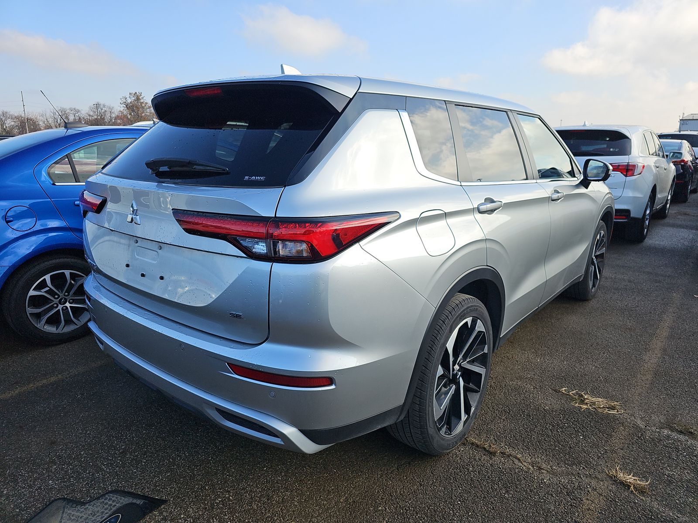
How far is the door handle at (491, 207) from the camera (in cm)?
198.7
